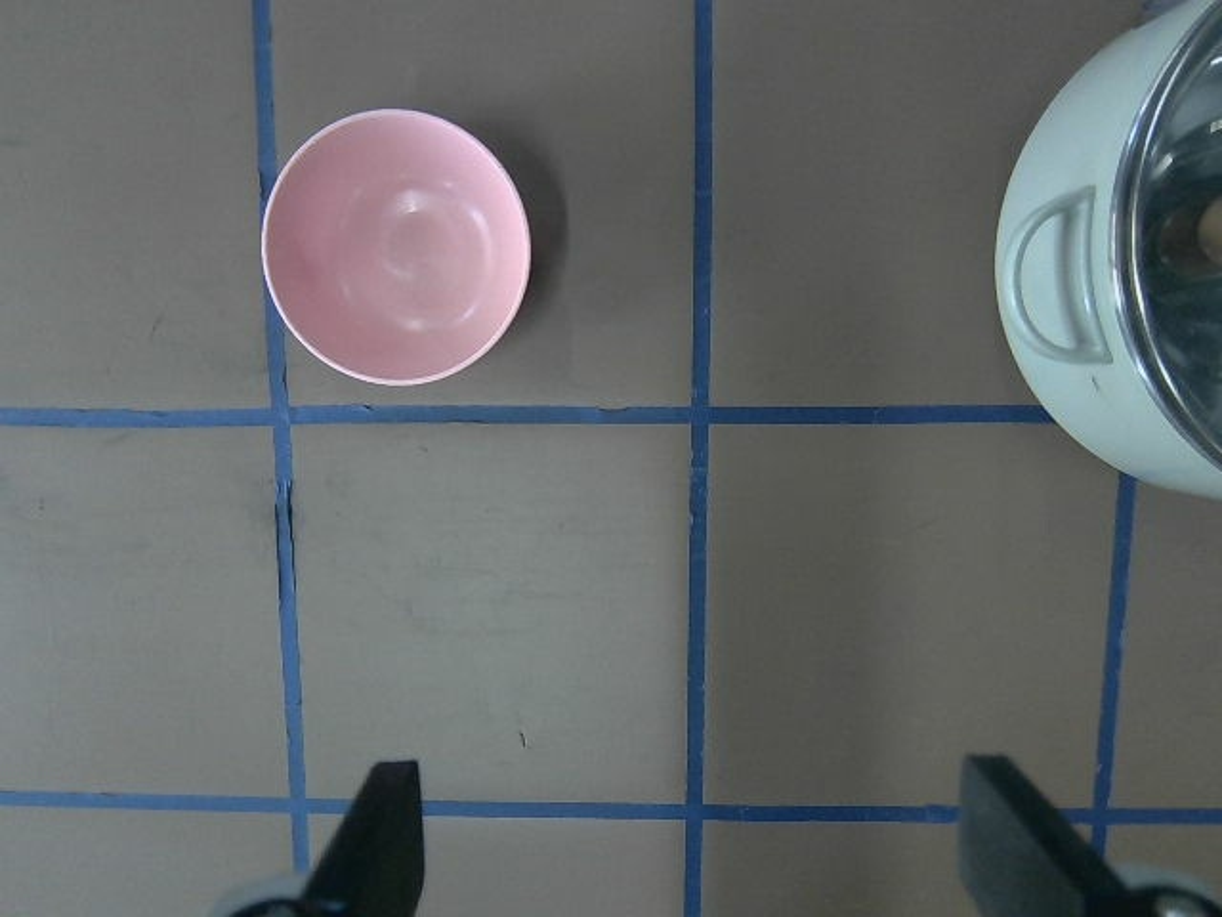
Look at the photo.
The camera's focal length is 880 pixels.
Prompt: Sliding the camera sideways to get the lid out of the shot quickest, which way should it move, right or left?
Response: left

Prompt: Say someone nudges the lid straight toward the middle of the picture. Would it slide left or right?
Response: left

